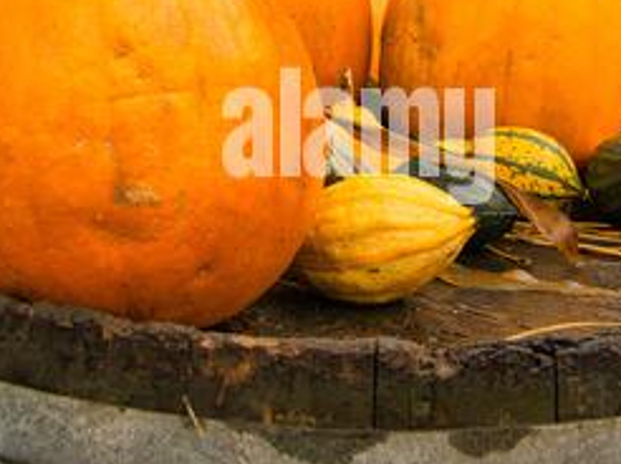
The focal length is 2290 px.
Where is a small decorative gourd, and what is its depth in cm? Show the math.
Position in the image: (382, 238)
Edge pixels: (296, 263), (470, 213)
Size in pixels = √((470 − 296)² + (263 − 213)²) = 181 px
Physical size ≈ 11.4 cm
Depth = focal length × physical size ÷ size in pixels = 2290 × 11.4 ÷ 181 = 144.2 cm
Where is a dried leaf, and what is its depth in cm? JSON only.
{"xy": [516, 283], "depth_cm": 150.0}
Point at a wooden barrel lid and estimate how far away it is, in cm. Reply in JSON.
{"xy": [387, 344], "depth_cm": 124.4}
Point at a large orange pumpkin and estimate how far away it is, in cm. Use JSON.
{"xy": [107, 117], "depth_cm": 131.0}
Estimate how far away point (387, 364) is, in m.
1.24
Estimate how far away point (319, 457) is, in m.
1.24
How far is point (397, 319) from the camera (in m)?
1.43
